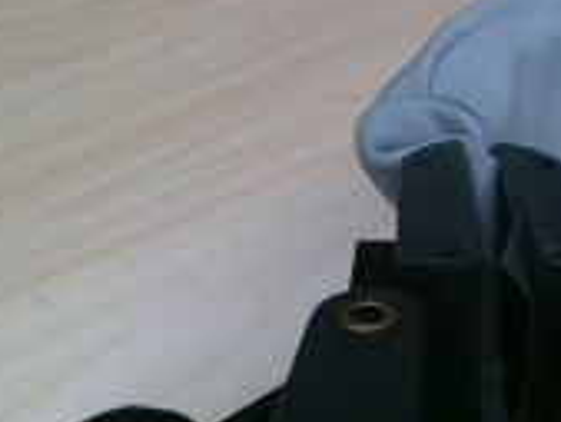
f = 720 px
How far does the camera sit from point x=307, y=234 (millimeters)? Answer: ~217 mm.
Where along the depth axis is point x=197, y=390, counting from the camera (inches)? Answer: ~7.8 in.
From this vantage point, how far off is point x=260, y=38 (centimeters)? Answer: ~26.0 cm.
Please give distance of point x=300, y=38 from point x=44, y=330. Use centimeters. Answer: ~12.5 cm.
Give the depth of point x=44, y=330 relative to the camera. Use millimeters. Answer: ~216 mm.
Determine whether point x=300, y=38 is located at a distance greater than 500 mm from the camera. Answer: Nope.
